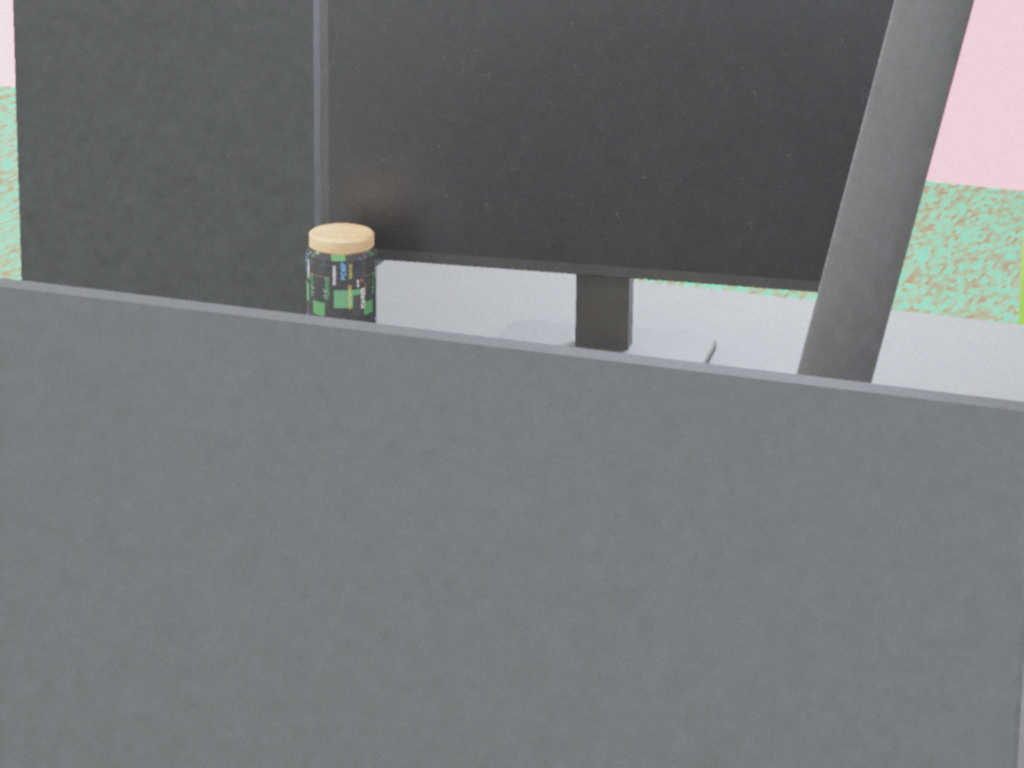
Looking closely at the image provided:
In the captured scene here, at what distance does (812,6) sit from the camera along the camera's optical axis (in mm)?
3574

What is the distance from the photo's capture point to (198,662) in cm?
280.7

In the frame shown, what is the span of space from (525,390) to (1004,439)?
35.0cm

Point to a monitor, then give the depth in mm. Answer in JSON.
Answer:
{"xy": [598, 143], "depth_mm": 3663}

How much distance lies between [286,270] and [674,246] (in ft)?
2.47

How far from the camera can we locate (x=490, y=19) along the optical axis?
364.7cm

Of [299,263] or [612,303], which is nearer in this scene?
[612,303]

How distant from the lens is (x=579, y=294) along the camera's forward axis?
3.73 meters

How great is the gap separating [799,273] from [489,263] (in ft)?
1.04

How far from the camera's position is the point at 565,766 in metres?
2.73

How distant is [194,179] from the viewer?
4306 millimetres

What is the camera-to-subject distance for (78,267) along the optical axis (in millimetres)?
4395

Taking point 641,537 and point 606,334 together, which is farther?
point 606,334

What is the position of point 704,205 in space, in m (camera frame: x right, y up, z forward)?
(0.192, 0.178, 3.660)

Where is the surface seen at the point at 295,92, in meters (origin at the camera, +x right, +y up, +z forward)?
(-0.249, 0.336, 4.228)

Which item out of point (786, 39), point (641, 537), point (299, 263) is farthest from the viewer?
point (299, 263)

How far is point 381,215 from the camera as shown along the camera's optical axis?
373.6 cm

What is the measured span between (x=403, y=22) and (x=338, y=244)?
0.764 ft
